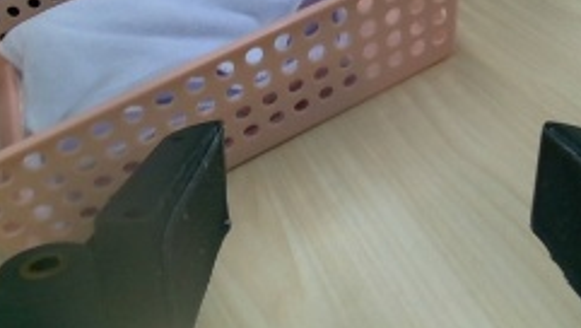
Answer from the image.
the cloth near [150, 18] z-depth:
33 cm
